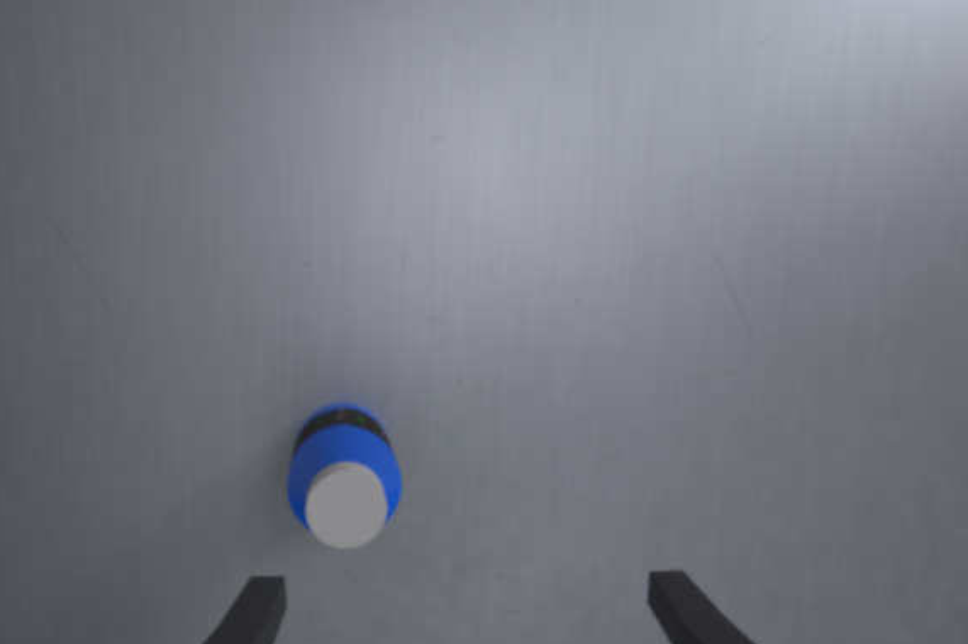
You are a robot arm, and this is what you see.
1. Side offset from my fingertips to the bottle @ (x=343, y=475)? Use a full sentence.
The lateral shift required before the jaws line up with the bottle @ (x=343, y=475) is 4.2 centimeters to the left.
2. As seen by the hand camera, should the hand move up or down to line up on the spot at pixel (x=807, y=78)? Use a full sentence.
The gripper, to aim squarely at the spot at pixel (x=807, y=78), must move in the image up.
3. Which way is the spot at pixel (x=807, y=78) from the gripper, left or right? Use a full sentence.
With the gripper as reference, the spot at pixel (x=807, y=78) sits to the right.
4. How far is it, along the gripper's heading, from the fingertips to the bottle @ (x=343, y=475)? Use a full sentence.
Projected onto the approach axis, the distance from the fingertips to the bottle @ (x=343, y=475) comes to 6.4 centimeters.
